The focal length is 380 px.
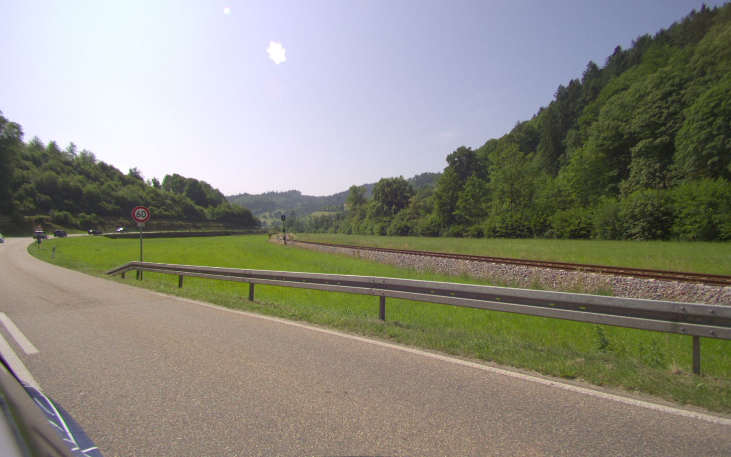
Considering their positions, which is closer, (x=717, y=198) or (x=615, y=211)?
(x=717, y=198)

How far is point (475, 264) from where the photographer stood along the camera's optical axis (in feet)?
62.0

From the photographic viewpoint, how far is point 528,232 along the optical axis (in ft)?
195

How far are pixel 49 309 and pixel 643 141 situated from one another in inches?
3775

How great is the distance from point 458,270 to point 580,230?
139 feet

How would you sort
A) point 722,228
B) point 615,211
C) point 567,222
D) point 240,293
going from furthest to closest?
point 567,222 > point 615,211 > point 722,228 > point 240,293

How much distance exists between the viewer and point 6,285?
12.7m

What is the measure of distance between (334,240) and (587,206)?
130ft

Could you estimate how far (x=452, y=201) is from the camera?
77.4 metres

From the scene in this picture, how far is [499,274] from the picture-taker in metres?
16.6

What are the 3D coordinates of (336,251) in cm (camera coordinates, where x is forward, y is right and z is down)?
(3831, -233, 239)

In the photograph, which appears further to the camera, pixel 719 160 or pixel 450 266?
pixel 719 160

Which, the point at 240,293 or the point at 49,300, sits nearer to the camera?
the point at 49,300

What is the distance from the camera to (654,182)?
2956 inches

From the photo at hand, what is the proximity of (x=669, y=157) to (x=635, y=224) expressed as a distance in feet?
152

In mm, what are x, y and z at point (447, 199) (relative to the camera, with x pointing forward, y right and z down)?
(78972, 18197, -5658)

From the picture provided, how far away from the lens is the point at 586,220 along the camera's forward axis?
51.6 meters

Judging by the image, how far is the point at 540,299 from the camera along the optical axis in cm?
1197

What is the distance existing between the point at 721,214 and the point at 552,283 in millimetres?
35584

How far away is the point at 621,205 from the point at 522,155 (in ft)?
62.0

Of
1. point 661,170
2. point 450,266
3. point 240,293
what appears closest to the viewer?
point 240,293

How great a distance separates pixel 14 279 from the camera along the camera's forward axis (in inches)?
575

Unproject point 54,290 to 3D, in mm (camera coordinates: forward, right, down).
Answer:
(11306, -9083, 1812)
